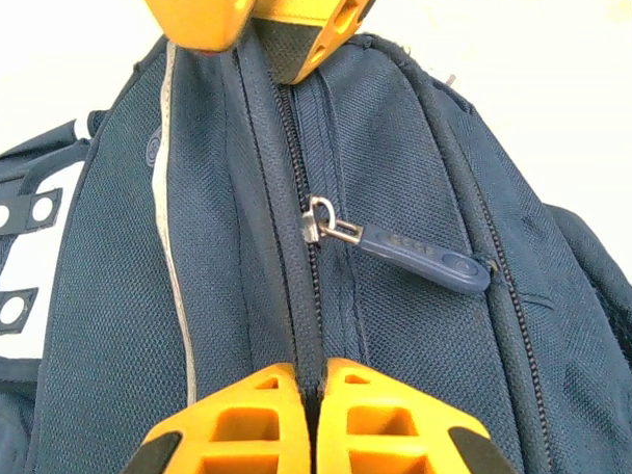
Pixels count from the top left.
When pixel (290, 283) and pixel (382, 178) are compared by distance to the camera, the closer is pixel (290, 283).
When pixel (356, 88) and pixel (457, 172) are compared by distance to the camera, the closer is pixel (457, 172).
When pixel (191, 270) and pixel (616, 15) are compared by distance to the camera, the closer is pixel (191, 270).
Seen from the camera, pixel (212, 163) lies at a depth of 13.1 cm.
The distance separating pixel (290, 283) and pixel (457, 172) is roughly 6.3 cm.
